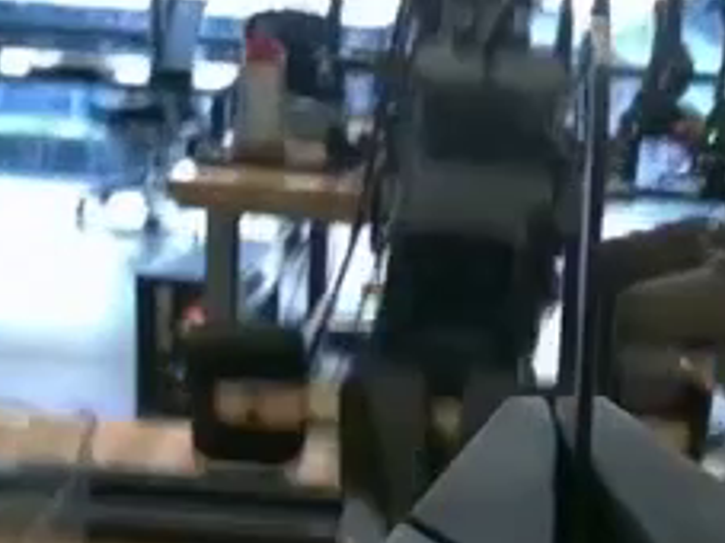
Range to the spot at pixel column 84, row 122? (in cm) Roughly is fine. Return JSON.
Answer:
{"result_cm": 437}
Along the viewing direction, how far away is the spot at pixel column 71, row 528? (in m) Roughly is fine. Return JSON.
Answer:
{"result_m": 0.67}
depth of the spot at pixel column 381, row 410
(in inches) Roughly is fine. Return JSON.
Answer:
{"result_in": 14}
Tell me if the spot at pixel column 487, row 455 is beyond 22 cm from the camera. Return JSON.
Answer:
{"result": false}
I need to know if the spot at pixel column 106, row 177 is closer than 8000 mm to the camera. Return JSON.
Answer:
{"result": true}
